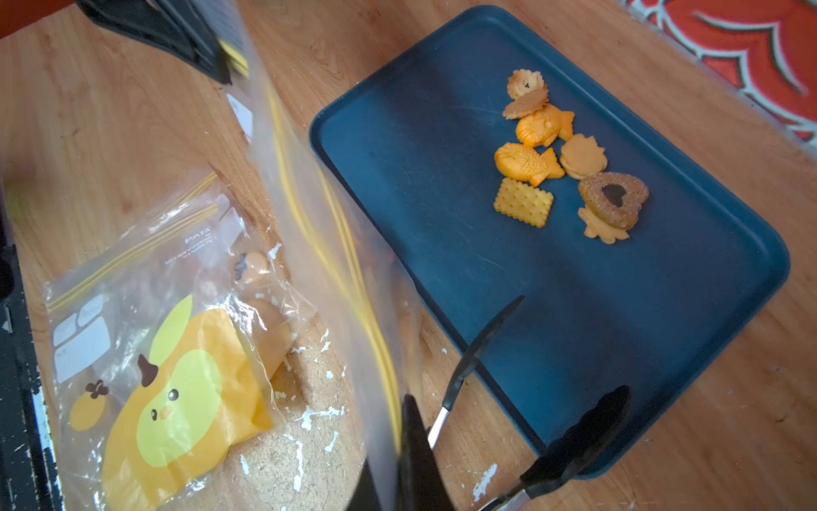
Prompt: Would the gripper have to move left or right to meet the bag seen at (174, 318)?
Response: Left

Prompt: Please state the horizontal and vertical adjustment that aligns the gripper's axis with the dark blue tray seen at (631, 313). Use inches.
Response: 7.6 in to the right and 2.5 in down

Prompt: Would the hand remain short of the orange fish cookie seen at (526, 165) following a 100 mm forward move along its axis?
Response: Yes

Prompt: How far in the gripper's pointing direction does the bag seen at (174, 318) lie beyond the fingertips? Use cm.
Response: Roughly 11.5 cm

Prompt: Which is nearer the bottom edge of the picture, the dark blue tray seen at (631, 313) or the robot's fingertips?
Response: The robot's fingertips

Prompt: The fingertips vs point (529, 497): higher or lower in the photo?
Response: Higher

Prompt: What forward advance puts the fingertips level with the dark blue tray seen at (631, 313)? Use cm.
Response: Roughly 13.1 cm

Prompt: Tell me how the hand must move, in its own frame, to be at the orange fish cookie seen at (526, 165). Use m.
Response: 0.114 m to the right, 0.034 m up and 0.205 m forward

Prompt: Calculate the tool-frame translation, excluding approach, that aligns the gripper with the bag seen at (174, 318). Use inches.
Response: 7.1 in to the left and 2.3 in down

